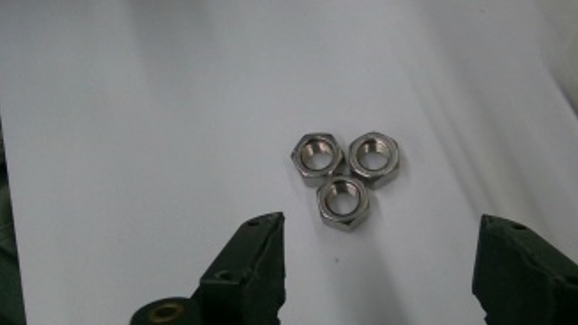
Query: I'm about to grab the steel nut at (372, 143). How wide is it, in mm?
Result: ~21 millimeters.
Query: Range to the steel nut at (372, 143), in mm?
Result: ~169 millimeters.
